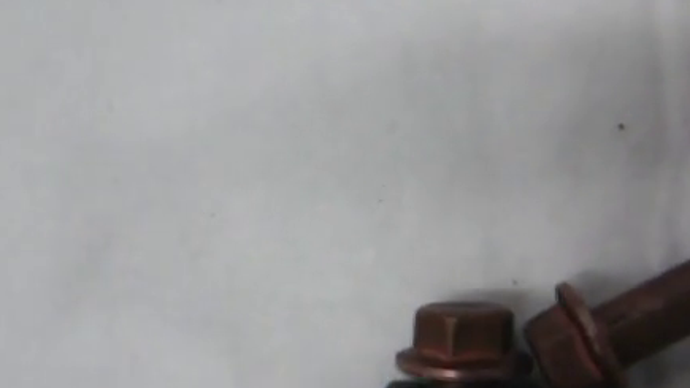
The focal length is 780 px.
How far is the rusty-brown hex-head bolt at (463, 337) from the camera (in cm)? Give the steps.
Real span ~ 1.1 cm
Edges: (463, 303), (463, 380)
Span in the image = 380 - 303 = 77 px
Distance from the camera = focal length * real span / span in the image = 780 * 1.1 / 77 = 11.1 cm
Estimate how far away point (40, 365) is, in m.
0.129
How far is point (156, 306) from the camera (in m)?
0.127
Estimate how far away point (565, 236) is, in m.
0.119
